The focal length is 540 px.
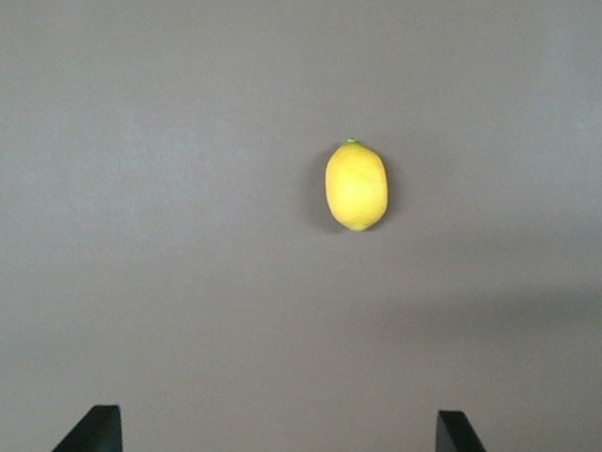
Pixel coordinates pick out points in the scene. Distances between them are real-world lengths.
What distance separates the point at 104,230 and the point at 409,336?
35.0 cm

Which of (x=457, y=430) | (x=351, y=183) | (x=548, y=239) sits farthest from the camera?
(x=548, y=239)

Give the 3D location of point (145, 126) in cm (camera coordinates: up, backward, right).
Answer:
(10.6, -57.8, -16.6)

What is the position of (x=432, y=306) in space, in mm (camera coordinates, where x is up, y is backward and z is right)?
(-86, -572, 142)

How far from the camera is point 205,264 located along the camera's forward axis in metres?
0.581

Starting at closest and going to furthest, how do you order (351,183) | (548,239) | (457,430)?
(457,430) < (351,183) < (548,239)

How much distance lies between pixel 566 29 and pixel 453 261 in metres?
0.271

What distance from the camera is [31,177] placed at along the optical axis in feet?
1.921

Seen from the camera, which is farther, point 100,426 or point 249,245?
point 249,245

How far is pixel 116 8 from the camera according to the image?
575 millimetres

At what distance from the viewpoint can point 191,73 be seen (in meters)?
0.574

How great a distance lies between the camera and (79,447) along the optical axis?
126mm

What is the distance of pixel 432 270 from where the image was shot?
571 millimetres

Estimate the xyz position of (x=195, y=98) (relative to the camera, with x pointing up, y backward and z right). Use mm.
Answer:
(135, -575, -112)

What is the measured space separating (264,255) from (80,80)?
0.890 ft

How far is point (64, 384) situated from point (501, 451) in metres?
0.488

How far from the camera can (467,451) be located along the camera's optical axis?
124mm

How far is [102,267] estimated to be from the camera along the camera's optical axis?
586mm

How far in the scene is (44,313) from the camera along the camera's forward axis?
59.1cm

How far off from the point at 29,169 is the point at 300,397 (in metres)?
0.385

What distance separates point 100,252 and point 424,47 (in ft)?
1.348

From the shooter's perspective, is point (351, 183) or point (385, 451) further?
point (385, 451)

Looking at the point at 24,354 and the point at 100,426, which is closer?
the point at 100,426
